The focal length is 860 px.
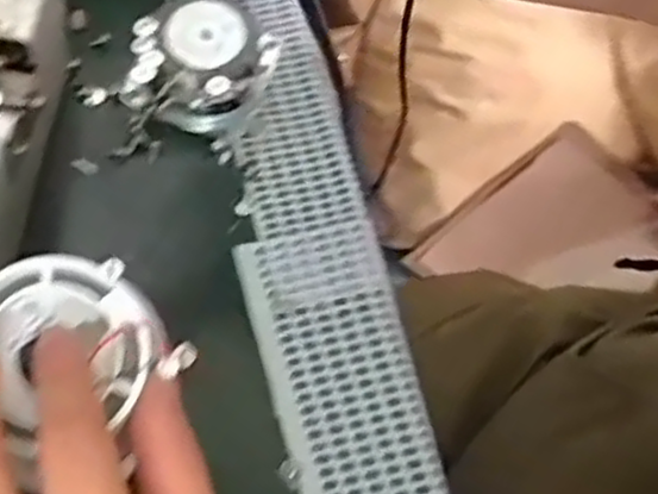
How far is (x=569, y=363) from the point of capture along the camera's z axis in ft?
1.32

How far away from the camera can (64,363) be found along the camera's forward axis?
0.22 metres

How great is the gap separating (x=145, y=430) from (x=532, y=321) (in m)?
0.27

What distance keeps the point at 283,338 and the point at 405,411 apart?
0.05 m

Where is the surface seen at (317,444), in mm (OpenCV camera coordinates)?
(-6, 71, 320)

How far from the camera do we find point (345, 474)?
12.54 inches

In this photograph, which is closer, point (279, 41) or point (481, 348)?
point (279, 41)

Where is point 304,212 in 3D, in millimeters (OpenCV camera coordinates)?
(-11, -14, 348)

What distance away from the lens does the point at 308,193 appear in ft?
1.15

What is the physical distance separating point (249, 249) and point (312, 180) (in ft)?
0.13

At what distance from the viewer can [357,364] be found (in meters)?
0.33

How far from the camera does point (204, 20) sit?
33.7 centimetres

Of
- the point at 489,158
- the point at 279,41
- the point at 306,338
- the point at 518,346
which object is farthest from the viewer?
the point at 489,158

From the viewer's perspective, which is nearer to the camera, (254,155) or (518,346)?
(254,155)

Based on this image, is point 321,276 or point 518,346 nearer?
point 321,276

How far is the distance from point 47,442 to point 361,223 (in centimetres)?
17.5

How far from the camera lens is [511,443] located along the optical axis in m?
0.39

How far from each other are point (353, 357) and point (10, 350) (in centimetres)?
13.8

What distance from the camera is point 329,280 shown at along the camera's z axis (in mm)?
339

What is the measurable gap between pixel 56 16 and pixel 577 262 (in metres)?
0.93

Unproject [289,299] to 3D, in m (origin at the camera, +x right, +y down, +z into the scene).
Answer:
(-0.016, 0.020, 0.335)

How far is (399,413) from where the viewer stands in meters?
0.33

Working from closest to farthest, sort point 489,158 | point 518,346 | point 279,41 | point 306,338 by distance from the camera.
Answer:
1. point 306,338
2. point 279,41
3. point 518,346
4. point 489,158
